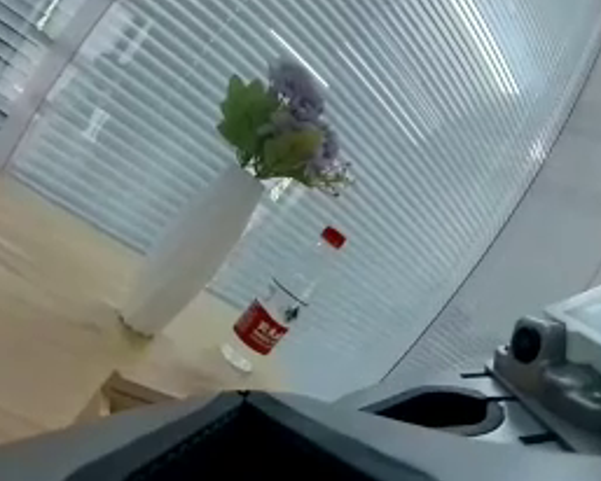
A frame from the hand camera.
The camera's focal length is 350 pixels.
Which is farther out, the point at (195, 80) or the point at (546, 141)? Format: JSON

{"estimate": "point at (546, 141)"}

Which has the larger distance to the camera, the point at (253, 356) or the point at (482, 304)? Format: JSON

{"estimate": "point at (482, 304)"}

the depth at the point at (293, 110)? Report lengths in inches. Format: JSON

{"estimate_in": 12.5}

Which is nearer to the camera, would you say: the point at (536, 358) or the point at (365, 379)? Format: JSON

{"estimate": "point at (536, 358)"}

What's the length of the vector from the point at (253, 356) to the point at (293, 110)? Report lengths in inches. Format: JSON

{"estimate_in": 14.2}

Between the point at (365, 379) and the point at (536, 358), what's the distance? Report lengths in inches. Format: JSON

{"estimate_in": 35.3}

